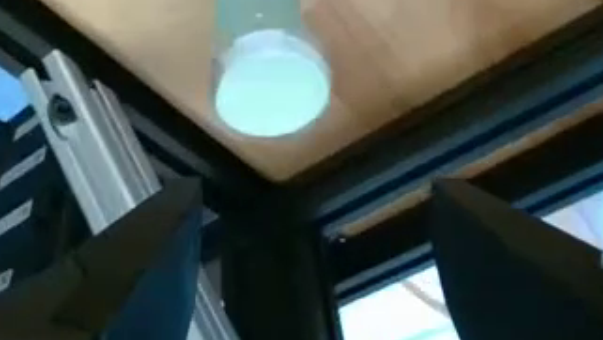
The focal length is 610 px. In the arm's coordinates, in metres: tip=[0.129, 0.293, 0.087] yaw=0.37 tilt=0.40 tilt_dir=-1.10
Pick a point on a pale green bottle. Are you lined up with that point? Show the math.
Pale green bottle: at (262, 40)
Going straight down, the gripper lands at: (312, 86)
Offset right in the image: about -0.011 m
Offset up in the image: about 0.008 m
Image right, in the arm's axes = (cos(yaw), sin(yaw)) = (cos(0.37), sin(0.37)) = (0.932, 0.362)
Image up, in the arm's axes = (-sin(yaw), cos(yaw)) = (-0.362, 0.932)
Move = offset right * image right + offset up * image up = -0.011 * (0.932, 0.362) + 0.008 * (-0.362, 0.932) = (-0.013, 0.003) m
New position = tip + move = (0.129, 0.293) + (-0.013, 0.003) = (0.116, 0.296) m
Distance to move = sqrt((-0.013)^2 + 0.003^2) = 0.013 m
Lined up (within 0.02 m)? 0.013 < 0.02, so yes
